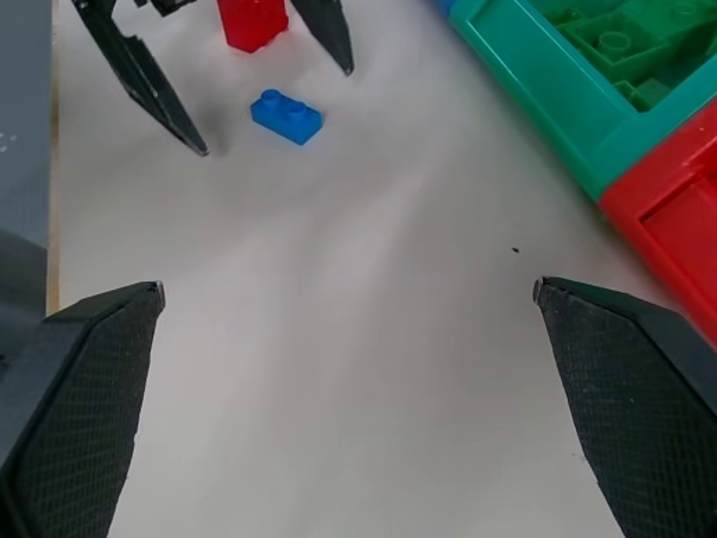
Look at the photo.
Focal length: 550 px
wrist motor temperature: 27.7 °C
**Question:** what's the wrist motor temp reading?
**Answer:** The wrist motor temperature is 27.7 °C.

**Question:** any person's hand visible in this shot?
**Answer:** No, no hand visible.

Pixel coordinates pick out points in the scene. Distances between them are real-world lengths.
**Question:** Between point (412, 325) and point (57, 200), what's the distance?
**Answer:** Just about 163 millimetres.

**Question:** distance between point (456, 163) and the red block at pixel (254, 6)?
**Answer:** It comes to 131 millimetres.

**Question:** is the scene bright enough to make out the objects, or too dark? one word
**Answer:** Bright

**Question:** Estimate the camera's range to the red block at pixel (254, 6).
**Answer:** 273 millimetres, roughly.

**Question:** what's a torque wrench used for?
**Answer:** It tightens a bolt or nut to a specific torque.

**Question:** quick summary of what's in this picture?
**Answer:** A wrist-camera view of a white tabletop with a blue brick on it, another black gripper near a red block at the top, and green and red bins on the right.

